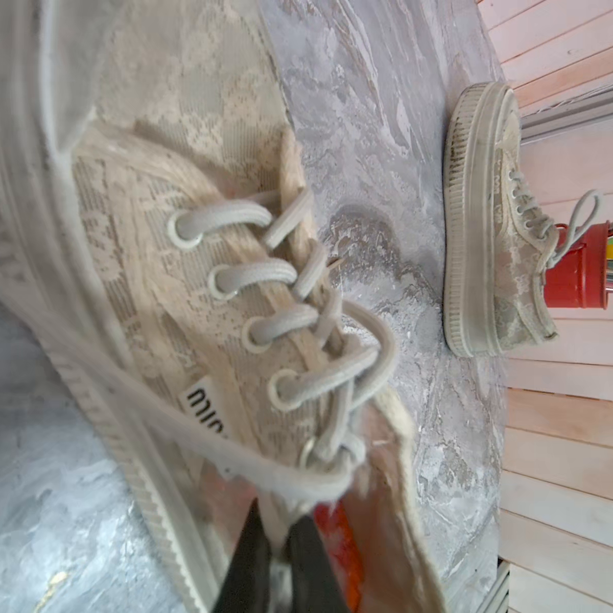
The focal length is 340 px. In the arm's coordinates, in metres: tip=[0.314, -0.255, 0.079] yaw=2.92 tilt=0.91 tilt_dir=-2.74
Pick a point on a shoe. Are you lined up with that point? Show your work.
Shoe: at (147, 198)
Spot straight below the gripper: (168, 449)
Gap right in the image: about -0.026 m
Gap up in the image: about 0.080 m
Image right, in the arm's axes = (cos(yaw), sin(yaw)) = (cos(2.92), sin(2.92)) = (-0.976, 0.220)
Image up, in the arm's axes = (-sin(yaw), cos(yaw)) = (-0.220, -0.976)
Move = gap right * image right + gap up * image up = -0.026 * (-0.976, 0.220) + 0.080 * (-0.220, -0.976) = (0.008, -0.084) m
Goal = tip + move = (0.314, -0.255) + (0.008, -0.084) = (0.322, -0.339) m
Distance to move = sqrt(0.008^2 + (-0.084)^2) = 0.084 m
Lined up (within 0.02 m)? 0.084 >= 0.02, so no
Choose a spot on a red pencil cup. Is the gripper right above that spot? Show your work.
Red pencil cup: at (576, 279)
Spot straight below the gripper: (168, 449)
Gap right in the image: about 0.429 m
Gap up in the image: about 0.087 m
Image right, in the arm's axes = (cos(yaw), sin(yaw)) = (cos(2.92), sin(2.92)) = (-0.976, 0.220)
Image up, in the arm's axes = (-sin(yaw), cos(yaw)) = (-0.220, -0.976)
Move = gap right * image right + gap up * image up = 0.429 * (-0.976, 0.220) + 0.087 * (-0.220, -0.976) = (-0.438, 0.009) m
Goal = tip + move = (0.314, -0.255) + (-0.438, 0.009) = (-0.124, -0.246) m
Distance to move = sqrt((-0.438)^2 + 0.009^2) = 0.438 m
Lined up (within 0.02 m)? 0.438 >= 0.02, so no
